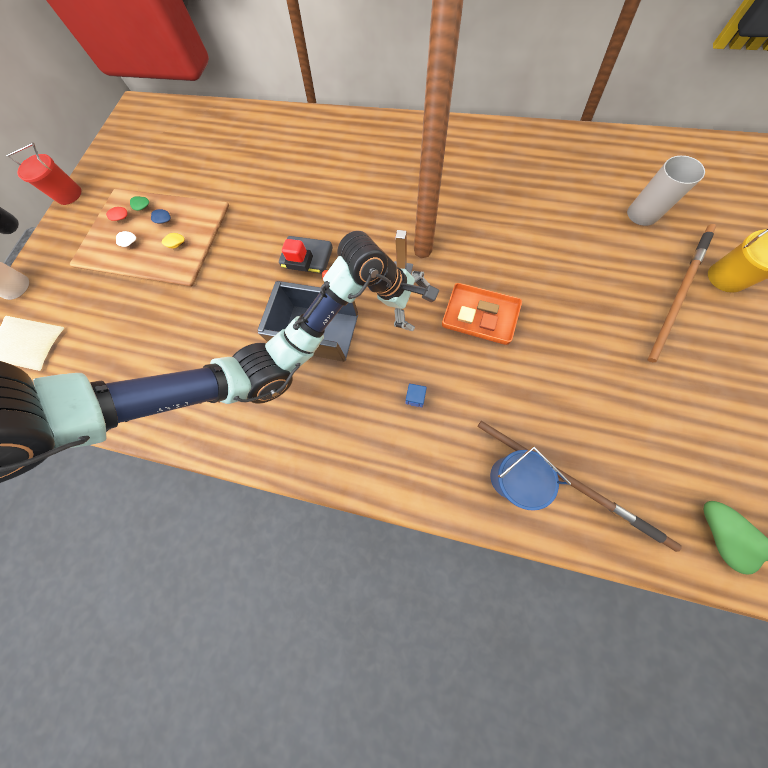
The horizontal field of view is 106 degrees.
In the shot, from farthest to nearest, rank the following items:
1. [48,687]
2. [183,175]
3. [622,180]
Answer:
[48,687] > [183,175] > [622,180]

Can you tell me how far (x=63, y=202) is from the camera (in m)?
1.007

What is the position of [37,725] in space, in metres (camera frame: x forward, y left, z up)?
(1.234, 1.476, -1.455)

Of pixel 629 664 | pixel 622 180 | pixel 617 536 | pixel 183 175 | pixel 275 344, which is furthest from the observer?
pixel 629 664

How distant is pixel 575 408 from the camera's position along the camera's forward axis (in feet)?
2.273

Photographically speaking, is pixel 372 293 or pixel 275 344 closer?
pixel 275 344

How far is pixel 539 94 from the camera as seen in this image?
186.5 centimetres

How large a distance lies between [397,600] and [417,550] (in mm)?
217

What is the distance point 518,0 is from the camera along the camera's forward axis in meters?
1.528

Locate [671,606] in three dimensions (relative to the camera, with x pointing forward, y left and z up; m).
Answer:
(1.183, -1.174, -0.909)

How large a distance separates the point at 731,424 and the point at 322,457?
94.3 cm

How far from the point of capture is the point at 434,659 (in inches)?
46.99

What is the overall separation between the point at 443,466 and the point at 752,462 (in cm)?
66.7

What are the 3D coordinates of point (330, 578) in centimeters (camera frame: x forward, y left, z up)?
(130.5, 24.1, -87.6)

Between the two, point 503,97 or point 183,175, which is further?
point 503,97

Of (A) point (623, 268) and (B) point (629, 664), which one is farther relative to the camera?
(B) point (629, 664)

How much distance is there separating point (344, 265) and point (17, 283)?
1149 mm

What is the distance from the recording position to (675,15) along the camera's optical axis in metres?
1.464

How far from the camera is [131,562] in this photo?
1.387m

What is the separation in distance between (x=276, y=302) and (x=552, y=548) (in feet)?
2.772

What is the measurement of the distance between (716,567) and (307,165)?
150.3 centimetres

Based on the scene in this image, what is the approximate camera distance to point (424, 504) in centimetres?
65.9

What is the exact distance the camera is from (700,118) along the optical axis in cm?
180.5
